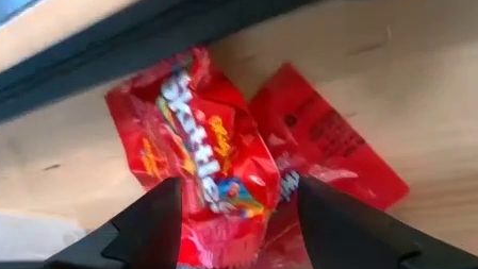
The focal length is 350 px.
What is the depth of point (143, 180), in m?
0.149
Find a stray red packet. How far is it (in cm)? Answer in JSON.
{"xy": [185, 124], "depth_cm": 12.1}
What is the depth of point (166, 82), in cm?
12.6
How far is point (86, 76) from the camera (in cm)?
15.1
